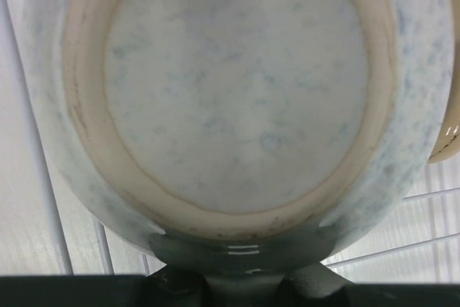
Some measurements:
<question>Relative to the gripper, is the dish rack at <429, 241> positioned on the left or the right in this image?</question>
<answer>right</answer>
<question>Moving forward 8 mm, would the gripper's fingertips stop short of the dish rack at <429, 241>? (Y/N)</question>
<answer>Y.</answer>
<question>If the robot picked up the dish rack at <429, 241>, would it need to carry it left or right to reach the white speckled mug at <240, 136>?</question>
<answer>left</answer>
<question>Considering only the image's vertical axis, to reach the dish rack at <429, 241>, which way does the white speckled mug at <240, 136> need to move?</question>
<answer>down</answer>
